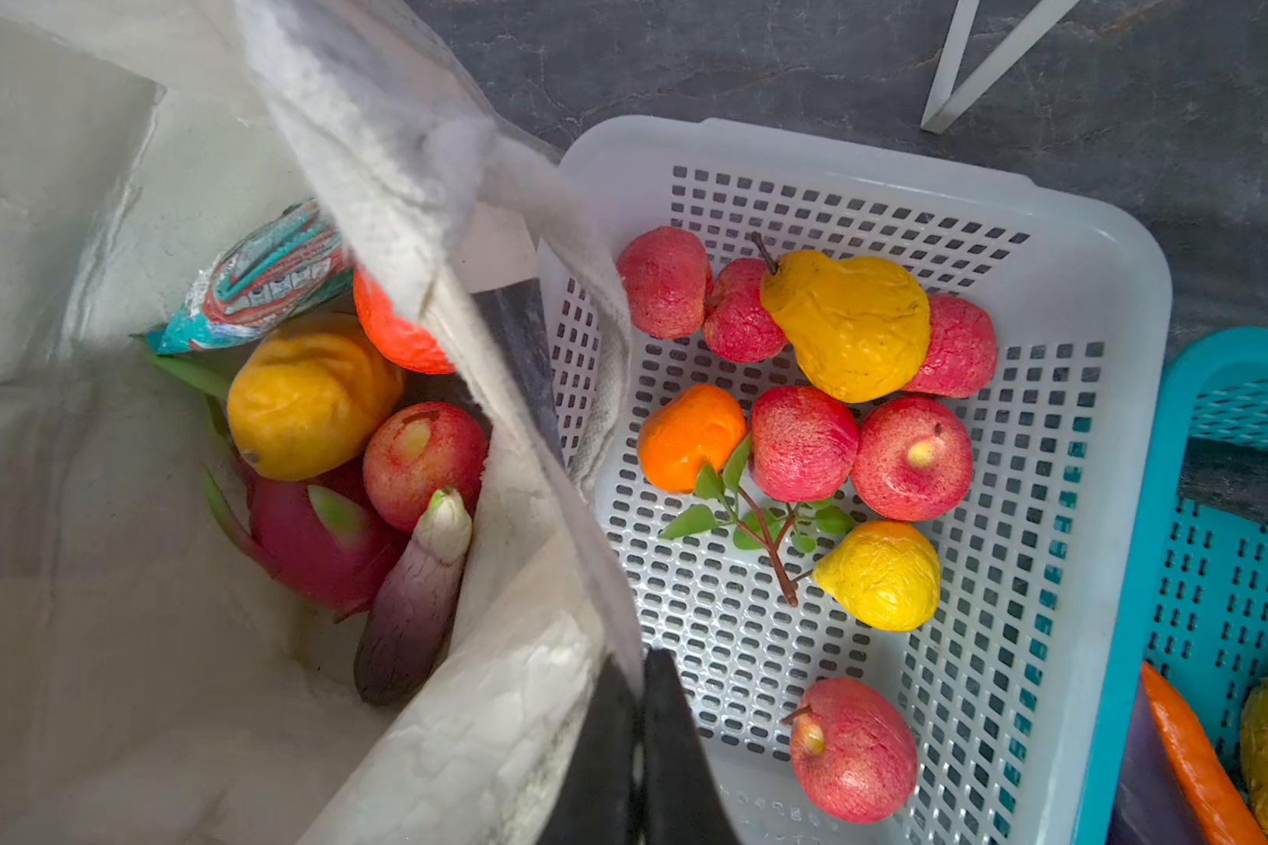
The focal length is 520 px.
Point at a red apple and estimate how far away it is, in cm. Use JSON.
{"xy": [913, 464], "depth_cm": 26.5}
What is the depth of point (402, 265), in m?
0.07
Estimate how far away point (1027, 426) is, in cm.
25.4
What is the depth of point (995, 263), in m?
0.25
